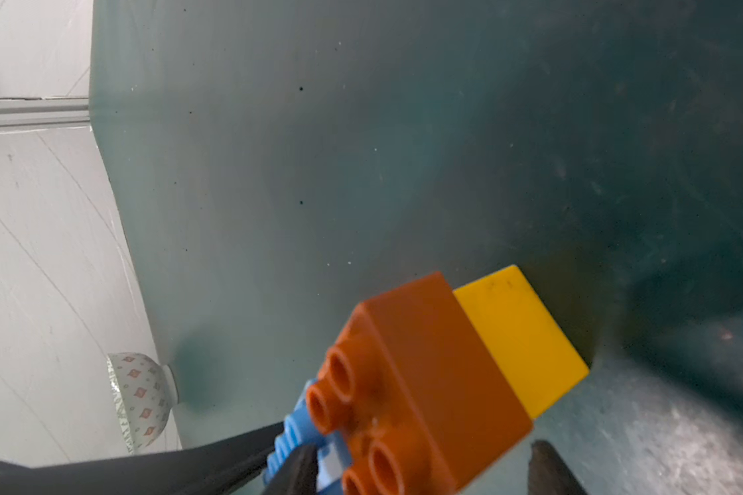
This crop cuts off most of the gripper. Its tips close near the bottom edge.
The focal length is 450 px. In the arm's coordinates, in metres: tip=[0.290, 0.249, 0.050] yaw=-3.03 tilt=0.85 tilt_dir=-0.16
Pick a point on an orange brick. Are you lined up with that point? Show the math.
Orange brick: at (426, 399)
Where the gripper would land if lowered straight down: (410, 473)
Gap right in the image ≈ 0.012 m
Gap up in the image ≈ 0.027 m
Image right, in the arm's axes = (cos(yaw), sin(yaw)) = (cos(-3.03), sin(-3.03)) = (-0.994, -0.111)
Image up, in the arm's axes = (-sin(yaw), cos(yaw)) = (0.111, -0.994)
Move = gap right × image right + gap up × image up = 0.012 × (-0.994, -0.111) + 0.027 × (0.111, -0.994) = (-0.009, -0.028) m
New position = tip + move = (0.290, 0.249) + (-0.009, -0.028) = (0.281, 0.221) m
Distance to move = √((-0.009)² + (-0.028)²) = 0.029 m
Lined up (within 0.02 m)? 0.029 ≥ 0.02, so no
